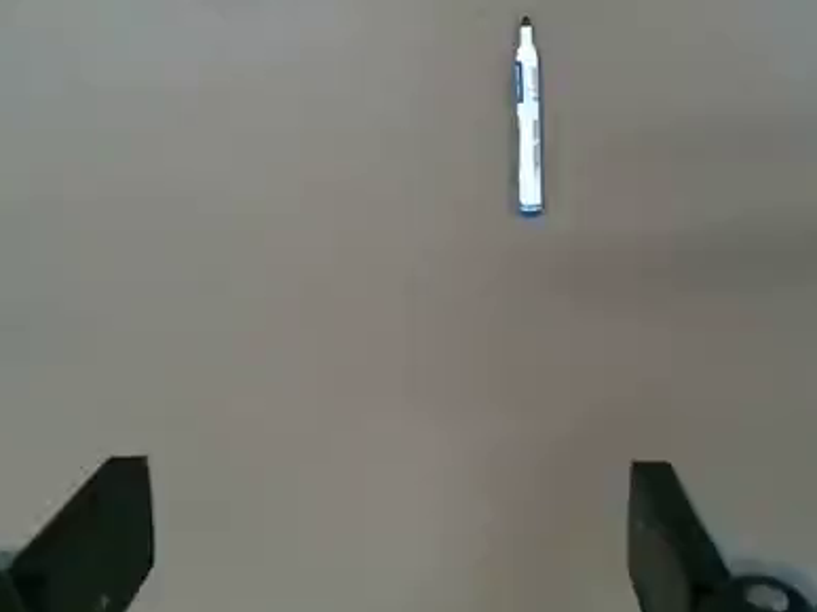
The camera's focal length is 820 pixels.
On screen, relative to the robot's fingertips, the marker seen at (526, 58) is higher.
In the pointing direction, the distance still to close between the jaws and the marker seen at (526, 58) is 42.1 cm.
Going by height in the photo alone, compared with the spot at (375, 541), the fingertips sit higher.
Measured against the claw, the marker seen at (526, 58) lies right.
